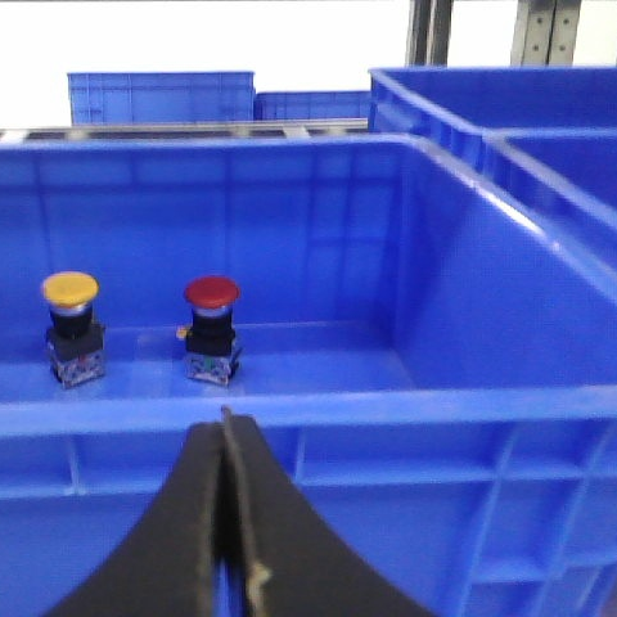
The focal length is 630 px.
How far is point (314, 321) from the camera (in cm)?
51.6
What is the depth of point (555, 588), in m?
0.229
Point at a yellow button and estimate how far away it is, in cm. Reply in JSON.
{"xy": [71, 291], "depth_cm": 42.3}
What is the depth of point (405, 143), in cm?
44.8
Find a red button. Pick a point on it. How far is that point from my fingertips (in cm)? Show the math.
Where the fingertips would meet: pixel (223, 466), depth ~ 11.7 cm
Red button: pixel (212, 293), depth ~ 42.5 cm
Ahead = object depth - fingertip depth = 42.5 - 11.7 = 30.8 cm
Right of the fingertips ~ -0.5 cm
Down from the fingertips ~ -3.3 cm
Straight-line distance = sqrt(ahead**2 + right**2 + down**2) = sqrt(30.8**2 + (-0.5)**2 + (-3.3)**2) = 31.0 cm
